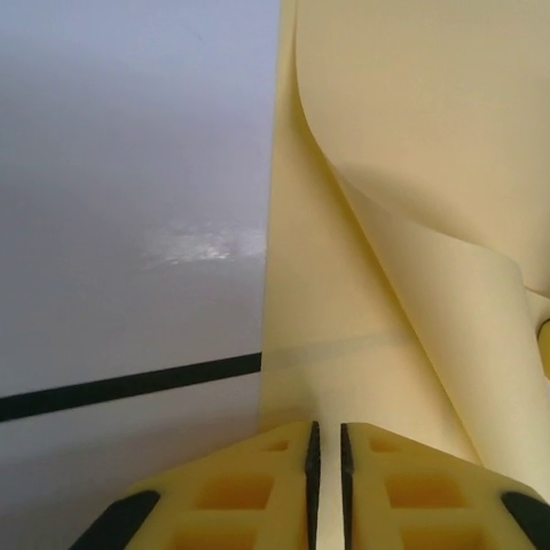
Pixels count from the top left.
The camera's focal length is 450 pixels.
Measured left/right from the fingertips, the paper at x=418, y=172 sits 2.1 centimeters right.
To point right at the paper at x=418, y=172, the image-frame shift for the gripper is up.
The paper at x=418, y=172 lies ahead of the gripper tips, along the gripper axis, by 3.9 centimeters.
